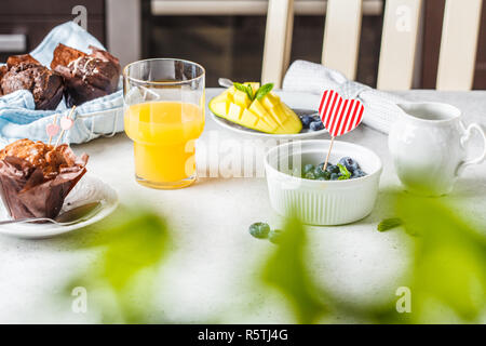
What depth does the camera see the white plate @ (291, 103) at? Tell me briefly.

Somewhere near 104.8 centimetres.

How do the chocolate muffin @ (85, 72) and the white ramekin compare, which is closer to the camera? Tell me briefly.

Going with the white ramekin.

What is the depth value of the glass of orange juice @ (164, 119)? Tell me briefly.

Approximately 89.2 centimetres.

